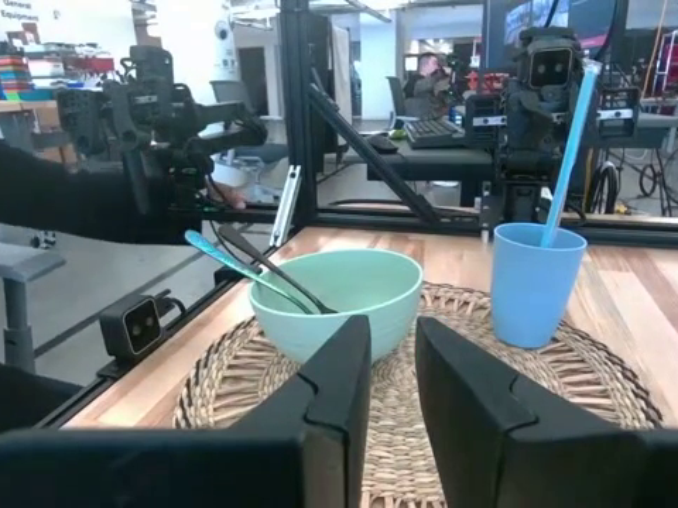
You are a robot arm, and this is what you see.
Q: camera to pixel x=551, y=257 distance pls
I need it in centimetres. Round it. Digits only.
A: 38
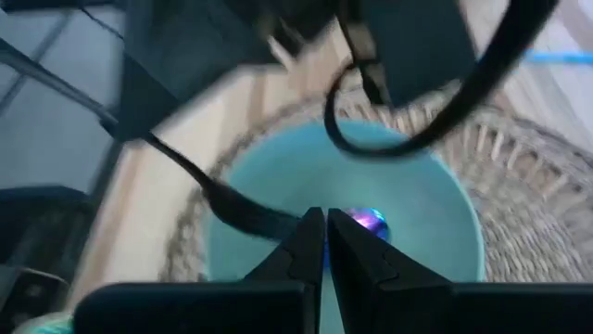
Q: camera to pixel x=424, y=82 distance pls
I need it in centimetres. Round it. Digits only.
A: 11
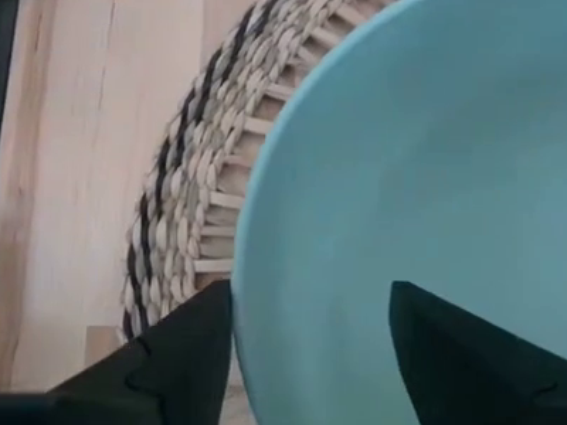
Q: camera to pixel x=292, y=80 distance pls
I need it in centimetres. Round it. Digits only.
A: 19
